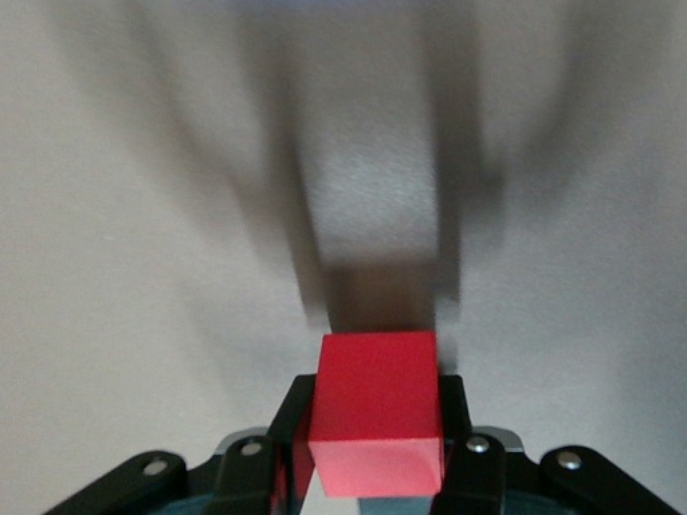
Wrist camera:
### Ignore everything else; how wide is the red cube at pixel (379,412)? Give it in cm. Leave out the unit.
4

